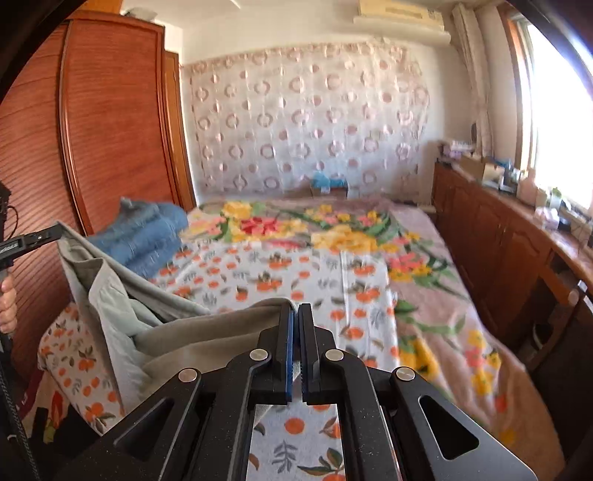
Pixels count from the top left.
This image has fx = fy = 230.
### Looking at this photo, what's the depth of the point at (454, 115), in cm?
Estimated at 148.6 cm.

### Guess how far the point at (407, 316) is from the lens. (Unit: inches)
About 23.5 in.

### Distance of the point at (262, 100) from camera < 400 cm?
Yes.

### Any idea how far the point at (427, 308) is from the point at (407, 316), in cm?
It comes to 8.9 cm.

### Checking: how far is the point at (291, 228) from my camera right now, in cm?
About 114.1 cm from the camera.

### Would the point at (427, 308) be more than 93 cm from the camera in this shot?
No.

